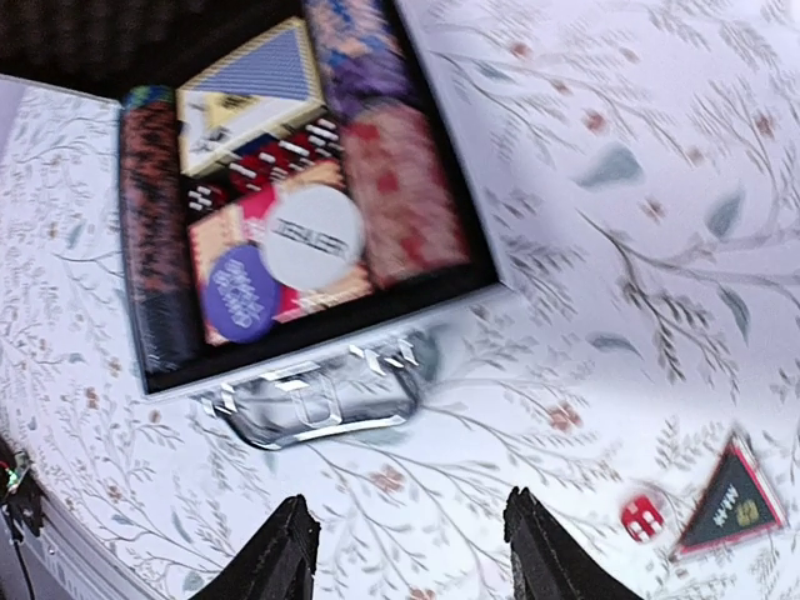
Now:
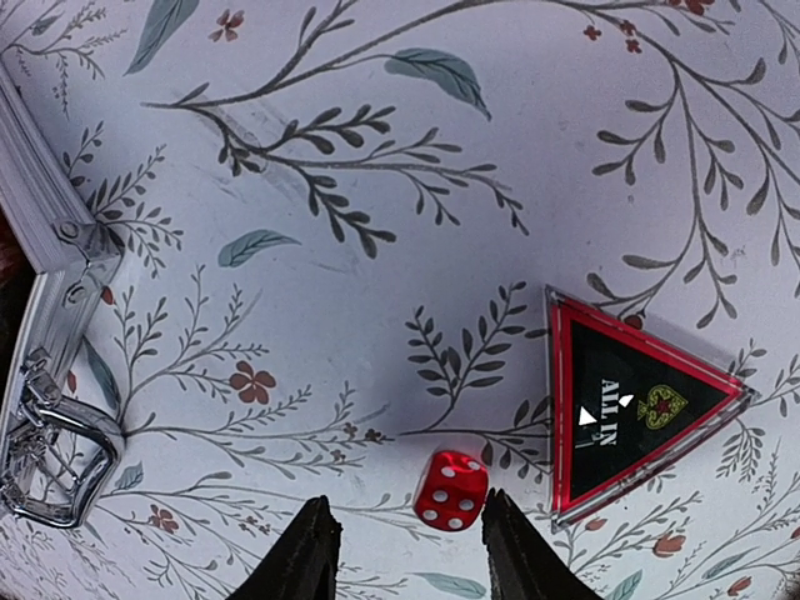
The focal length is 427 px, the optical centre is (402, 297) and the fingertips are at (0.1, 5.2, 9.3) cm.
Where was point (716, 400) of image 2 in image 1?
[770, 521]
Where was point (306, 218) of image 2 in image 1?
[650, 346]
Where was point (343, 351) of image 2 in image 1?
[628, 421]
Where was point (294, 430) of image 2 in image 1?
[569, 454]
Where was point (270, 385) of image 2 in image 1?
[576, 424]
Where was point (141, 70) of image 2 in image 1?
[587, 190]
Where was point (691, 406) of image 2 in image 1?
[759, 519]
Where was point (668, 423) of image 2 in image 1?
[746, 523]
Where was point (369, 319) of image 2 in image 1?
[651, 411]
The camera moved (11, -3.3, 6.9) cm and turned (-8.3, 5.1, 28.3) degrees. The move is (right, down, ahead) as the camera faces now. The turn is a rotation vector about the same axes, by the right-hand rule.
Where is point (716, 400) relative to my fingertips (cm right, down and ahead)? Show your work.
In image 1: (770, 521)
Lens distortion: large, but it mostly cancels out here
Without the rotation = (770, 521) rotated by (8.3, -5.1, -28.3) degrees = (740, 269)
Disparity in y = 269 - 400 = -131 px
Pixels from centre = 269 - 297 = -28 px
Depth = (focal length * move down - pixels from centre * move ahead) / disparity = (427 * (-3.3) - (-28) * 6.9) / (-131) = (-1409.1 - (-193.2)) / (-131) = -1215.9 / (-131) = 9.3 cm
Right of the camera: about 8.7 cm
Down from the camera: about 2.8 cm
From the fingertips = (right, down, depth) - fingertips = (8.7, 2.8, 9.3) - (0.1, 5.2, 9.3) = (8.6, -2.4, 0.0) cm
Would closing now pinch that exact spot? no
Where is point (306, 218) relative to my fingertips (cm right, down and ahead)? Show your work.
In image 1: (650, 346)
Lens distortion: too large to triangulate
Depth by eye: about 10.3 cm
Right of the camera = (x - centre x) * depth / focal length = (306 - 402) * 10.3 / 427 = -2.3 cm
Down from the camera = (y - centre y) * depth / focal length = (218 - 297) * 10.3 / 427 = -1.9 cm
From the fingertips = (right, down, depth) - fingertips = (-2.3, -1.9, 10.3) - (0.1, 5.2, 9.3) = (-2.4, -7.1, 1.0) cm
Would closing now pinch that exact spot? no
